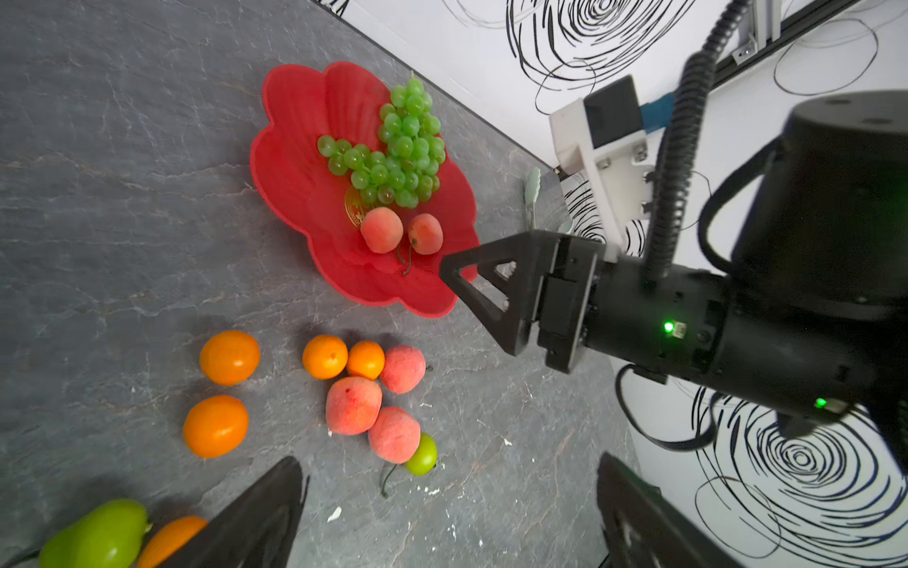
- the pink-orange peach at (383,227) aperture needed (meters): 0.039
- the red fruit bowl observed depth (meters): 0.301
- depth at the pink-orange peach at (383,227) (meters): 0.307
